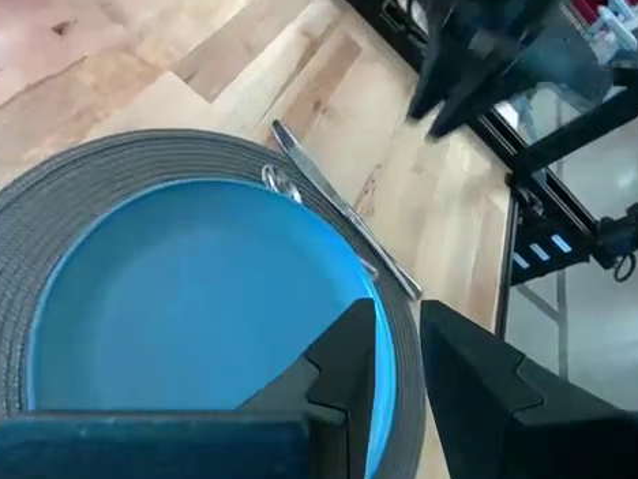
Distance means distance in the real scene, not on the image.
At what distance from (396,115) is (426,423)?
1.257 feet

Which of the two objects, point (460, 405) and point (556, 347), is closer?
point (460, 405)

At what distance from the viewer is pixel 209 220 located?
365mm

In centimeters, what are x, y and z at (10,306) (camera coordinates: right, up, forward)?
(-18.2, -4.0, 27.5)

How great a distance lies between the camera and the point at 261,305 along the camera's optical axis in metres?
0.364

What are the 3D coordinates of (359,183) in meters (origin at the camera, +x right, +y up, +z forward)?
(0.046, 0.062, 0.491)

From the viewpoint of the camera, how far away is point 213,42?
44.8 cm

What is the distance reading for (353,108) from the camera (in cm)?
53.8

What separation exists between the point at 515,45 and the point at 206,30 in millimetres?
305

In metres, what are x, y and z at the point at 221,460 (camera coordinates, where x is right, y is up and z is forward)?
(-0.008, -0.017, 0.035)

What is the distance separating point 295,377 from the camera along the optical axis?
6.6 cm

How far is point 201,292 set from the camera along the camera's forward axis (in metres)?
0.341

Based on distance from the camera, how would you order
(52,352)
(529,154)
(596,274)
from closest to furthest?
1. (52,352)
2. (529,154)
3. (596,274)

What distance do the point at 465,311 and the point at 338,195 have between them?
208mm

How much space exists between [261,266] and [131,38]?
0.227 m

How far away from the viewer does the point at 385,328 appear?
16.01 inches

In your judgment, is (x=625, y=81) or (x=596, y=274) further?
(x=596, y=274)

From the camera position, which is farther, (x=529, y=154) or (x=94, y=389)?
(x=529, y=154)

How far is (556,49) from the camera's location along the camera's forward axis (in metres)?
0.244

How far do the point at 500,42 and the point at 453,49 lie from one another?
47 mm

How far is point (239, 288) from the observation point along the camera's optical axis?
0.359 meters

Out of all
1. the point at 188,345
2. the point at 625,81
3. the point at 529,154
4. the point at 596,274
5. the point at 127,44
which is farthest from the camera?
the point at 596,274

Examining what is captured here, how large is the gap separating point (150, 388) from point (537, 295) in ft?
7.573
